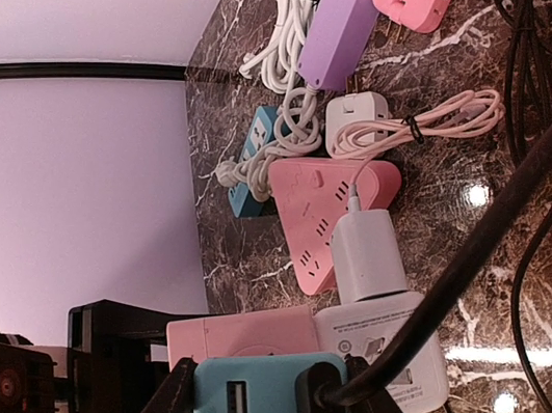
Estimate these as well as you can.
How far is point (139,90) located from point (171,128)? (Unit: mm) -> roughly 134 millimetres
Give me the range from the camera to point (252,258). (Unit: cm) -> Approximately 52.2 centimetres.
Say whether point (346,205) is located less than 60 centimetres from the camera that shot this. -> Yes
